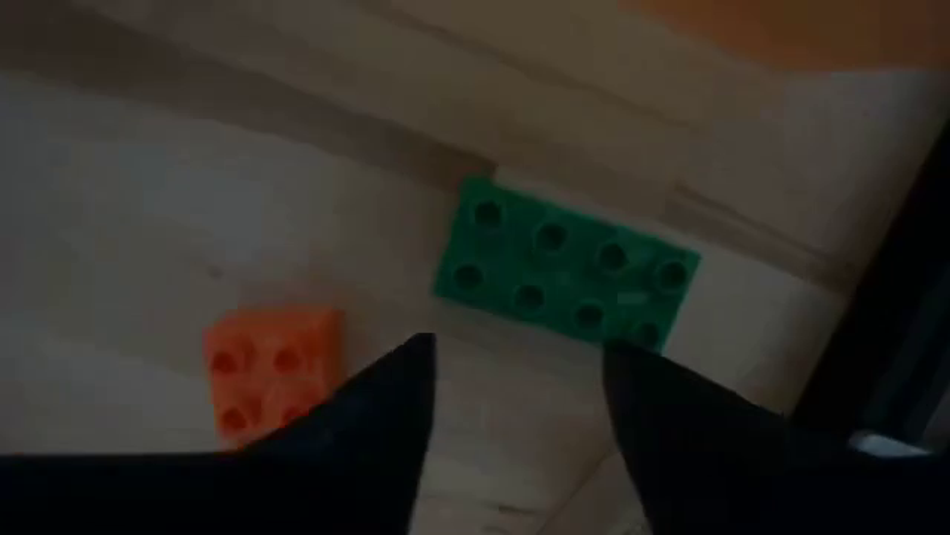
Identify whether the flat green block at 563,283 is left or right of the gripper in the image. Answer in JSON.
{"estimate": "right"}
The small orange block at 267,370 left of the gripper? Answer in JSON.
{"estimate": true}
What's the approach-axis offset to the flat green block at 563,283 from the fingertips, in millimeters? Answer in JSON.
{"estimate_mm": 19}
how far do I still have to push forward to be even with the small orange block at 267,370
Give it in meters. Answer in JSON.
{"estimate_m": 0.014}
